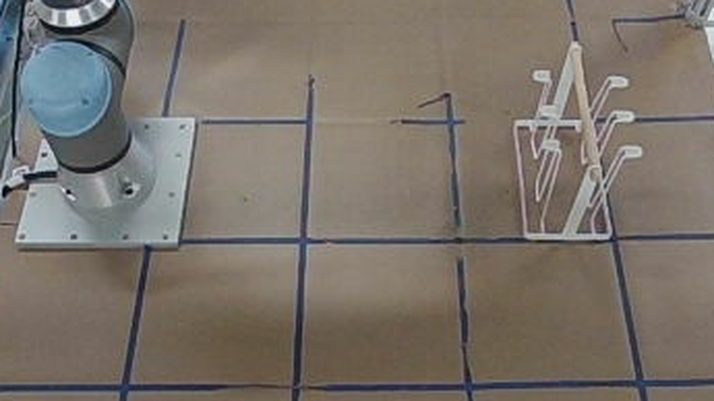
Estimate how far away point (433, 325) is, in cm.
111.0
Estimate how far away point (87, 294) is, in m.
1.140
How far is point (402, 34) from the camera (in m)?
1.402
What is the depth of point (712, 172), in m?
1.238
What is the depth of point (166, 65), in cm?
137.1
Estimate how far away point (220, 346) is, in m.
1.093
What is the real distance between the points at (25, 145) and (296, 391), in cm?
63.5
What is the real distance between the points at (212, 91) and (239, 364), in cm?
52.2
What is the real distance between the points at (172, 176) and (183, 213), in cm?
7.0
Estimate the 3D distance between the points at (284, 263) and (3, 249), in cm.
43.8
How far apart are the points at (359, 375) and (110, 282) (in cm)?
40.5
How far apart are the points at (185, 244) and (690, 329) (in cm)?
76.2
